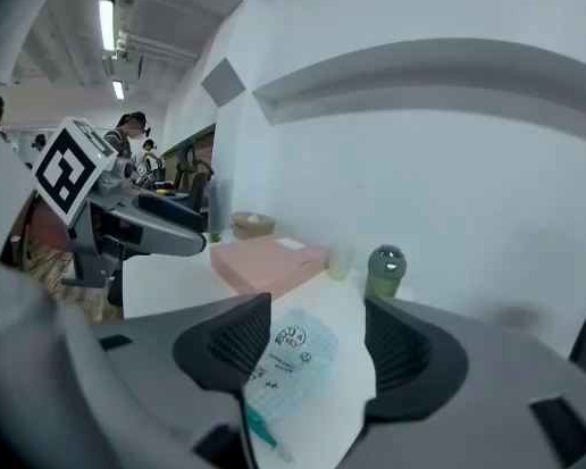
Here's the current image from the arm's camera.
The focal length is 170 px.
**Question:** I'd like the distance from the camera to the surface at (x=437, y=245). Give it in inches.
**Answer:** 17.1

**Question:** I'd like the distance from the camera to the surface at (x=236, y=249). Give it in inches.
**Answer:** 20.0

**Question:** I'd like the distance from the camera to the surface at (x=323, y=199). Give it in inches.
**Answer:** 28.4

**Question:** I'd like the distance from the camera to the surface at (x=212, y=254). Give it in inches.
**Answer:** 19.1

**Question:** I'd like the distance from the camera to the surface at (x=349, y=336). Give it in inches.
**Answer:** 12.2

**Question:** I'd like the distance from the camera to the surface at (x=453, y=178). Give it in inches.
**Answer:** 14.2

